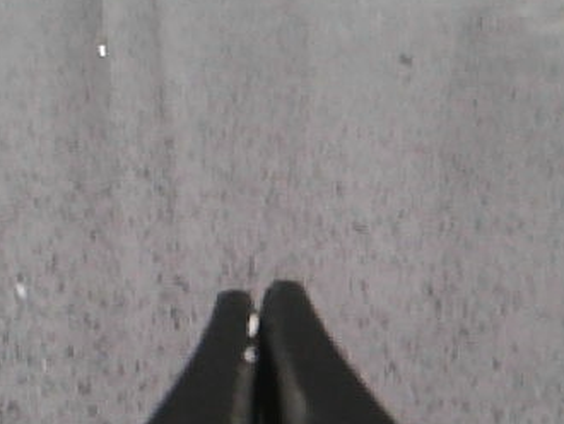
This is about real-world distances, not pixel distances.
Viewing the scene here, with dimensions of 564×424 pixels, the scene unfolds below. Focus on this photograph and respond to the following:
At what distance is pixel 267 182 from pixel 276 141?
0.036 m

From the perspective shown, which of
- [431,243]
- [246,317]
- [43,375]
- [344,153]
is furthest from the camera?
[344,153]

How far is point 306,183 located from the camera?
1.075 ft

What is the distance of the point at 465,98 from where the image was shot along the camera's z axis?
16.33 inches

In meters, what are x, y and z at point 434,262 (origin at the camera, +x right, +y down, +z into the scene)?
(0.052, 0.017, 0.290)

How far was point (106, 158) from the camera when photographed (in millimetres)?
331

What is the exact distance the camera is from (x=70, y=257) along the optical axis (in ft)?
0.899

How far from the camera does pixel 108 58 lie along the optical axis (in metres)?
0.420

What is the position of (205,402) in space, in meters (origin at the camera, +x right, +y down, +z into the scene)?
(-0.008, 0.019, 0.085)

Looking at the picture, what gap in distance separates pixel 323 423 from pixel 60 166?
10.24 inches

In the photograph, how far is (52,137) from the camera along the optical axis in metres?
0.343

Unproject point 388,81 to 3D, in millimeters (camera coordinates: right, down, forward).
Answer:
(55, -67, 426)

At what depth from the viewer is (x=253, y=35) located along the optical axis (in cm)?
46.8

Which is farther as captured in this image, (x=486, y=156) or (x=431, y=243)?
(x=486, y=156)

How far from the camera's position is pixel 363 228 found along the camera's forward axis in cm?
30.4

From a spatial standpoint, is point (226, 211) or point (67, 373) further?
point (226, 211)

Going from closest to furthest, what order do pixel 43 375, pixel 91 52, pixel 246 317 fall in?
pixel 246 317 → pixel 43 375 → pixel 91 52

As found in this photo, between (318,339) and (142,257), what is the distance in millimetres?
185

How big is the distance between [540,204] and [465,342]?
0.317 ft

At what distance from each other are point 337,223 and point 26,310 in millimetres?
113

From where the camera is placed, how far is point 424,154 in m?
0.358

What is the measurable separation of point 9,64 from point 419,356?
257mm

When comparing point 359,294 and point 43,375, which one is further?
point 359,294
